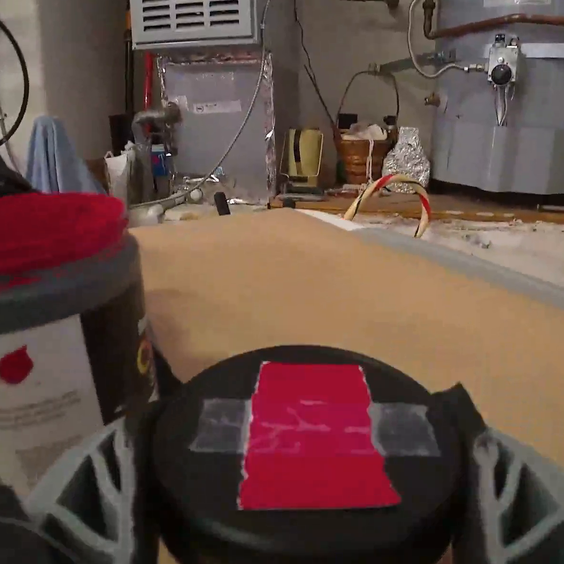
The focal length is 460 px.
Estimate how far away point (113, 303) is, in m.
0.116
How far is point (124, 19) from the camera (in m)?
1.600
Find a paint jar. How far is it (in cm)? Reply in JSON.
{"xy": [17, 309], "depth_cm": 9.8}
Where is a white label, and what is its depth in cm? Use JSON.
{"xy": [8, 401], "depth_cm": 10.4}
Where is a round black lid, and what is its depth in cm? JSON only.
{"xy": [297, 556], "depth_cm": 7.4}
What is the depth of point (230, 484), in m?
0.086
